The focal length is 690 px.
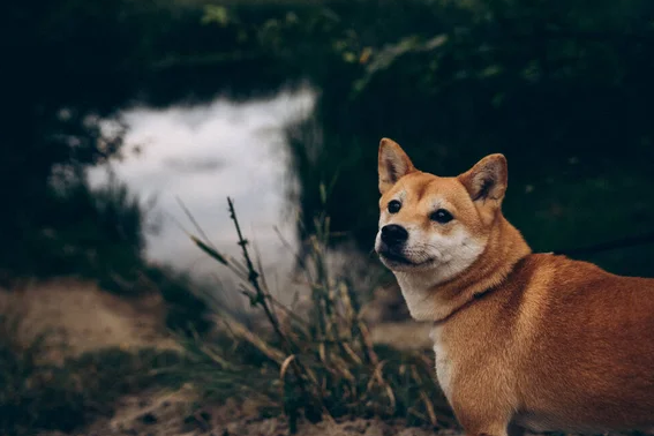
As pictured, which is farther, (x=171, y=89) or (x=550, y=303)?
(x=171, y=89)

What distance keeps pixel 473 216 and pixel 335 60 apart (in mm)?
5012

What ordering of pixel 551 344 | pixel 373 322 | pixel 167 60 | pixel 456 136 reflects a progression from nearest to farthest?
pixel 551 344
pixel 456 136
pixel 373 322
pixel 167 60

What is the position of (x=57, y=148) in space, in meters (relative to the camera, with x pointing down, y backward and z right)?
(-0.70, -6.88, -2.70)

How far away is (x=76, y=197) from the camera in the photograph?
7902 millimetres

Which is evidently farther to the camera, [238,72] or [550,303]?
[238,72]

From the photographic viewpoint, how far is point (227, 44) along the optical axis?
11195 mm

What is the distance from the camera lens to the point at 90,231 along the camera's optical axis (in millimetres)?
7736

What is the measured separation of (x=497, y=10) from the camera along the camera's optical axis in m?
4.07

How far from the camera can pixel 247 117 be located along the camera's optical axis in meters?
9.23

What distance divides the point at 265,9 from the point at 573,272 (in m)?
10.3

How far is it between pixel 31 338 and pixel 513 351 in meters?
4.70

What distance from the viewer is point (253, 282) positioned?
377 cm

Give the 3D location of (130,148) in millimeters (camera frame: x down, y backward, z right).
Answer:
(-722, -7134, -2029)

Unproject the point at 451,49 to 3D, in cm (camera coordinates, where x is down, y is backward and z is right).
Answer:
(-103, -422, 76)

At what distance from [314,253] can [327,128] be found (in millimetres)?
2979

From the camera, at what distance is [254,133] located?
8576 millimetres

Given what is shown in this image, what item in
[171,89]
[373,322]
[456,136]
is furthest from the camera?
[171,89]

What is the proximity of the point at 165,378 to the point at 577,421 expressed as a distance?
348 cm

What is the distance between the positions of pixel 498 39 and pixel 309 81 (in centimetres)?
460

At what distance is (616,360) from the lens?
261cm

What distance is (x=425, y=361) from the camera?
458cm

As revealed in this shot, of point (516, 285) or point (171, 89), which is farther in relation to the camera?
point (171, 89)
